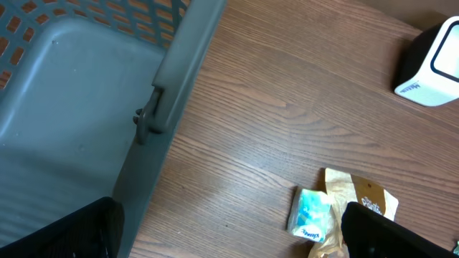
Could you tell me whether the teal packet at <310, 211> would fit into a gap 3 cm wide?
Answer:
Nope
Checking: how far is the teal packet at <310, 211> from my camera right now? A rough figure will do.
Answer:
35 cm
